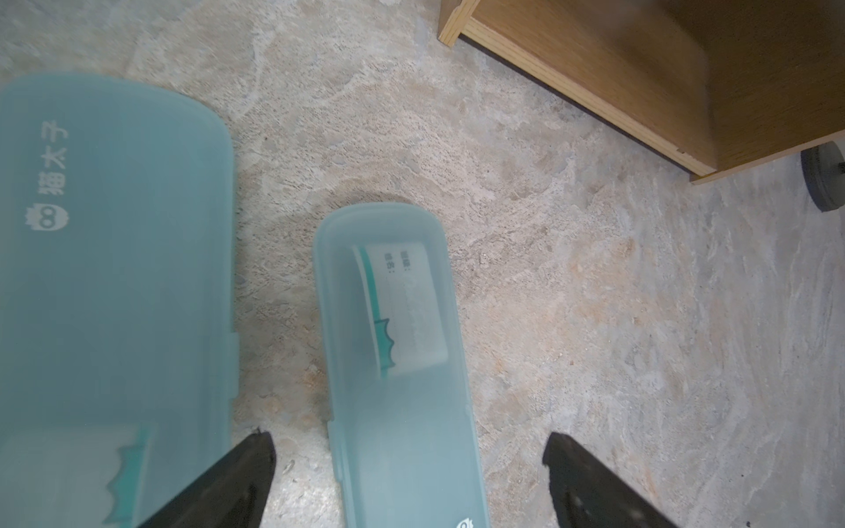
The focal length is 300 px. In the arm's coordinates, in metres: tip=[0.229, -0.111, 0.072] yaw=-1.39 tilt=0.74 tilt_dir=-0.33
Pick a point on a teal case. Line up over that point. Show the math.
Teal case: pixel (403, 442)
Going straight down, the gripper lands at: (370, 406)
Error right in the picture ≈ 0.018 m
Error up in the picture ≈ -0.019 m
Picture right, in the arm's axes = (cos(yaw), sin(yaw)) = (cos(-1.39), sin(-1.39)) = (0.180, -0.984)
Picture up, in the arm's axes = (-sin(yaw), cos(yaw)) = (0.984, 0.180)
Move = error right · picture right + error up · picture up = 0.018 · (0.180, -0.984) + (-0.019) · (0.984, 0.180) = (-0.015, -0.021) m
Goal = tip + move = (0.229, -0.111) + (-0.015, -0.021) = (0.214, -0.132) m
Length of the move = √((-0.015)² + (-0.021)²) = 0.026 m
Lined up before moving (within 0.02 m)? 0.026 ≥ 0.02, so no
